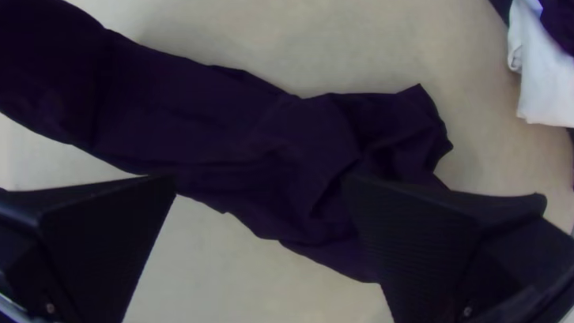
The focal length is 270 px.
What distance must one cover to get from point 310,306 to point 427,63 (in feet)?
0.953

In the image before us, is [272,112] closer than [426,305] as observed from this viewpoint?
No

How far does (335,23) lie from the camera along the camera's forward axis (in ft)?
0.780

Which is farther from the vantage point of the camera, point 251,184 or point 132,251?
point 251,184

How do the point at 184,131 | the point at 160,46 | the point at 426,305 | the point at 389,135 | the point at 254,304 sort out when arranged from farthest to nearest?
the point at 254,304, the point at 160,46, the point at 184,131, the point at 389,135, the point at 426,305

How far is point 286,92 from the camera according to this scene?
250mm

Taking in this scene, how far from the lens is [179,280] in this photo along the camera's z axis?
1.021 feet

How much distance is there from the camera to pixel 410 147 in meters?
0.205

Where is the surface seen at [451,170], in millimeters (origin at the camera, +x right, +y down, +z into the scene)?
(168, 17, 242)

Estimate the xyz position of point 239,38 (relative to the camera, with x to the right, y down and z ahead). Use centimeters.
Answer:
(-4.8, -12.5, 25.4)

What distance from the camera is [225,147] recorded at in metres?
0.230

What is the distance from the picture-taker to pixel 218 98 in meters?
0.227

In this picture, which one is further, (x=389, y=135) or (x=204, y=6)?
(x=204, y=6)

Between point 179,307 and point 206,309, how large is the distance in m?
0.045

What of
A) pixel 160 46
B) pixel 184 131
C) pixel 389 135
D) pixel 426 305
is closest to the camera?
pixel 426 305

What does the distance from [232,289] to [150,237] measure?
0.251 meters

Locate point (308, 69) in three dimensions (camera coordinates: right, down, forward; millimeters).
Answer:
(22, -87, 249)

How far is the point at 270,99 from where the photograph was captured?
23.3 cm

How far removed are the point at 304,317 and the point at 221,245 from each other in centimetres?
13.5

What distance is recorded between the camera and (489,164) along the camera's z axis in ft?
0.768

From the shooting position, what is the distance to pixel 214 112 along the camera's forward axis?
22.8cm

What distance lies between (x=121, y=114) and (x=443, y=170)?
0.338 meters

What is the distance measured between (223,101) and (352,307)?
0.269m
